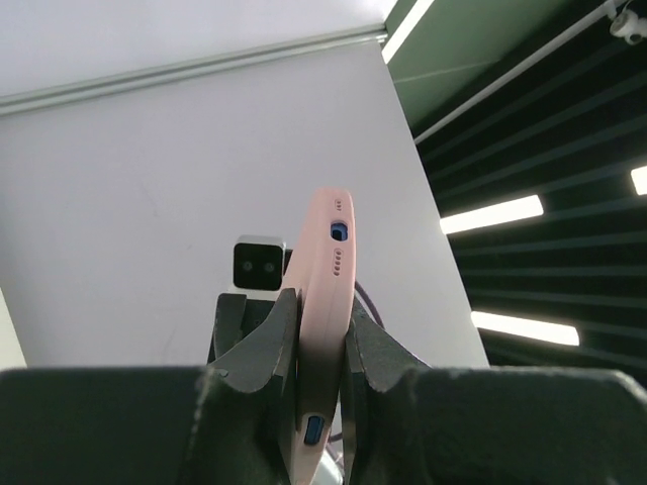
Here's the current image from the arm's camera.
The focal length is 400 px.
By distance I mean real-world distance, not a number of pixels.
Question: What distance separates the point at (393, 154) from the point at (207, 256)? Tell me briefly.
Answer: 0.494 meters or so.

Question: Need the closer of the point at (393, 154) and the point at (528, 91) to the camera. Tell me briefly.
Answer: The point at (393, 154), it seems.

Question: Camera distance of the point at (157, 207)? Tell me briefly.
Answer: Approximately 0.826 meters.

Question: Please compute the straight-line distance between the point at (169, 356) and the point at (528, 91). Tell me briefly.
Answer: Somewhere around 2.156 meters.

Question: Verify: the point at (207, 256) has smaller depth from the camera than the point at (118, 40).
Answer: nope

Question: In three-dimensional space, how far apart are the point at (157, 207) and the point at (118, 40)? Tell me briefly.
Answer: 0.312 meters

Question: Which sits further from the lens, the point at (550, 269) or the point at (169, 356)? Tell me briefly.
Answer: The point at (550, 269) is further away.

